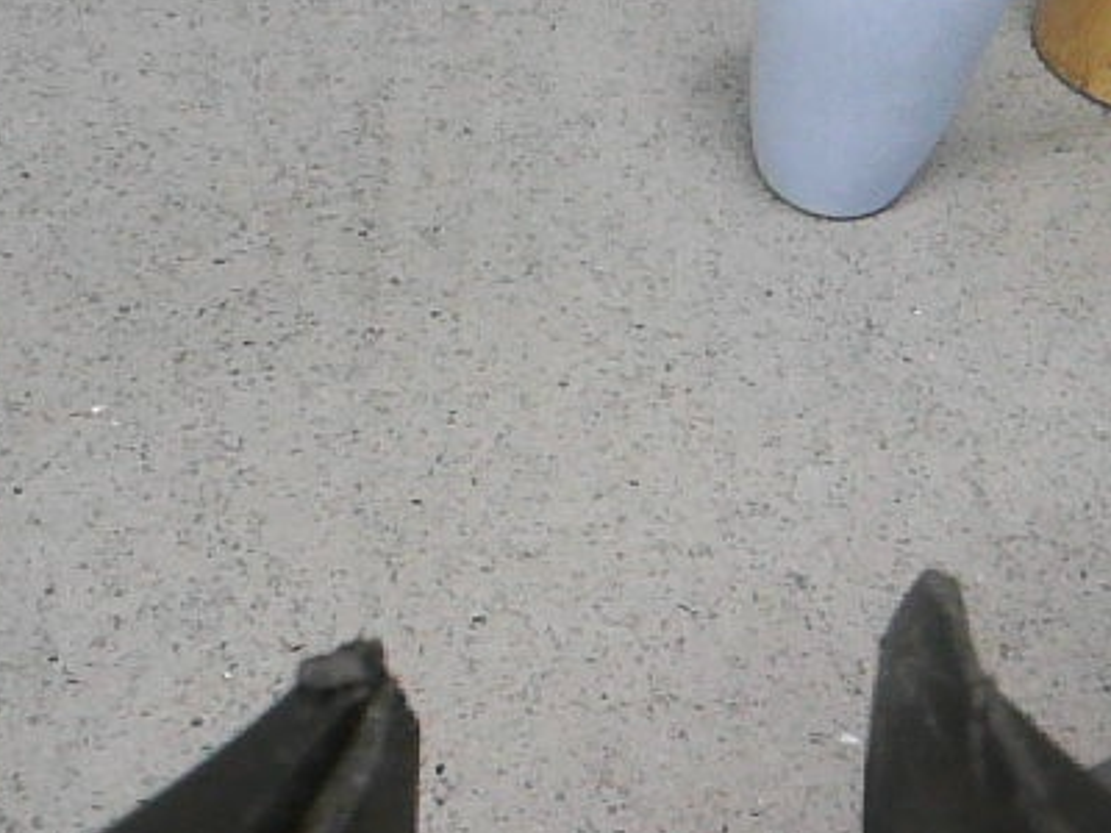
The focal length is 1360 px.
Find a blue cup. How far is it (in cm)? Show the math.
Position in the image: (876, 31)
Edges: (760, 9), (989, 36)
Span in pixels = √((989 - 760)² + (36 - 9)²) = 231 px
Actual span ≈ 6.7 cm
Distance from the camera = focal length × actual span / span in pixels = 1360 × 6.7 / 231 = 39.4 cm
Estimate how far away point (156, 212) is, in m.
0.431
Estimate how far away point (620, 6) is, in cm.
51.4
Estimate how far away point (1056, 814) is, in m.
0.088
